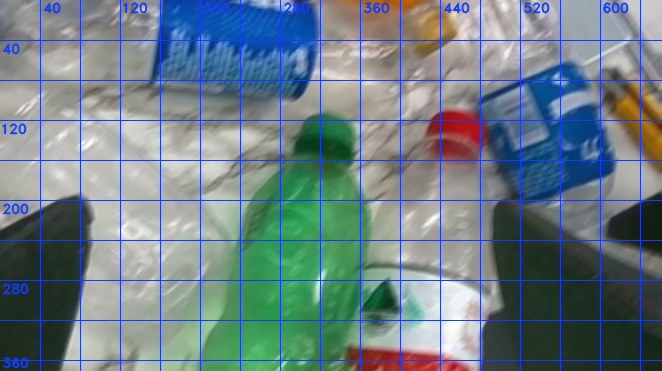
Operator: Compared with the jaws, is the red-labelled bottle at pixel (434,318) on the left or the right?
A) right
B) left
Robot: A
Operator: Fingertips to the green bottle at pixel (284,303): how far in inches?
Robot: 5 in
